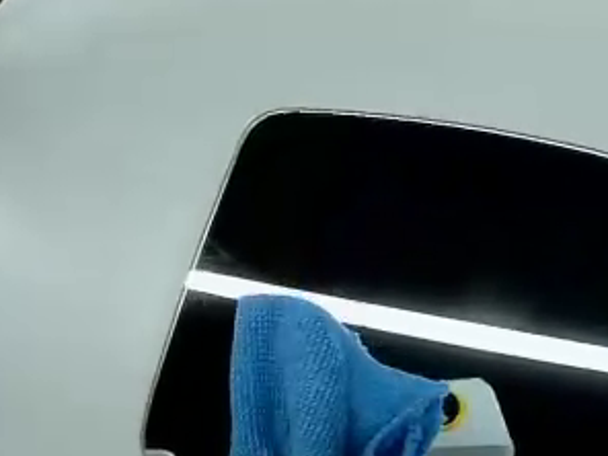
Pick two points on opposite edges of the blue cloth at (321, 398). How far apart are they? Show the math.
Physical size ≈ 5.9 cm
Edges: (230, 383), (441, 418)
Size in pixels = sqrt((441 - 230)^2 + (418 - 383)^2) = 214 px
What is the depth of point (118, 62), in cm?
25.0
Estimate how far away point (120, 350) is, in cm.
17.6
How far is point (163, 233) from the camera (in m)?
0.187
